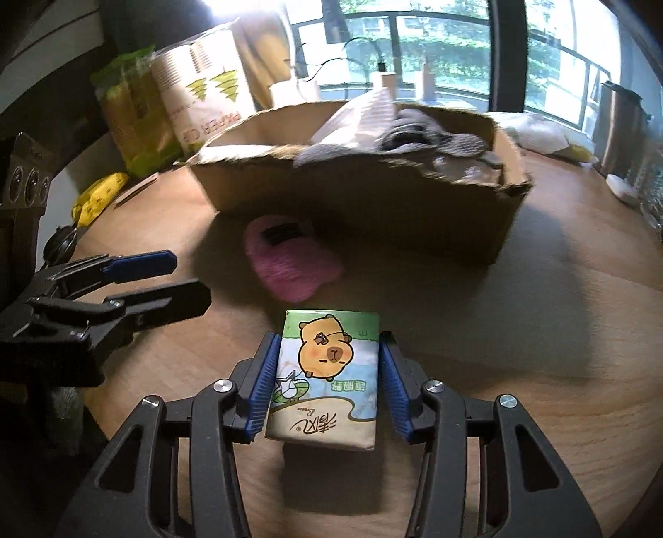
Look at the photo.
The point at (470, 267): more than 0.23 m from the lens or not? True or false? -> false
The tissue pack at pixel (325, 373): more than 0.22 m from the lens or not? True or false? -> false
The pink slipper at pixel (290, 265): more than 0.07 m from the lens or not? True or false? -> true
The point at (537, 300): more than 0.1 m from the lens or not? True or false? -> true
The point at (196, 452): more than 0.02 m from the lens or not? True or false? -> true
